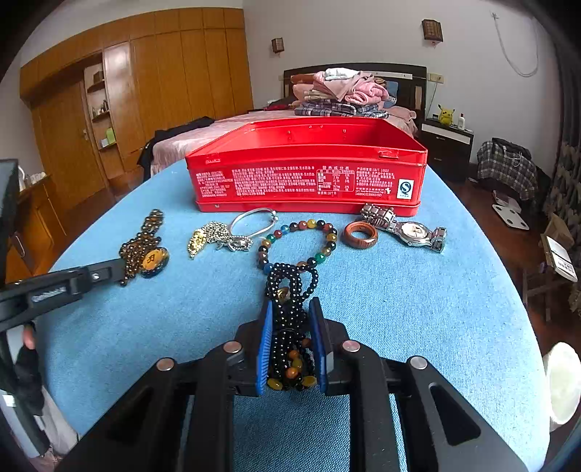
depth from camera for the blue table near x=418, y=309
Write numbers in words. twelve centimetres
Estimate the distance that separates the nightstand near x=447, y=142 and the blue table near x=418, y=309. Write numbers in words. one hundred ninety-seven centimetres
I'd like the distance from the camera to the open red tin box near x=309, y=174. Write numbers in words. nineteen centimetres
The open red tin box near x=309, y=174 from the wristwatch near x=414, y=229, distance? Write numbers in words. eleven centimetres
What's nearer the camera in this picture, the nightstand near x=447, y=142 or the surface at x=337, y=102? the surface at x=337, y=102
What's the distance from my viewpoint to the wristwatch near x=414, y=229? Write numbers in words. seventeen centimetres
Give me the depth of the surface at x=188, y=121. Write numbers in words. two hundred sixty-four centimetres
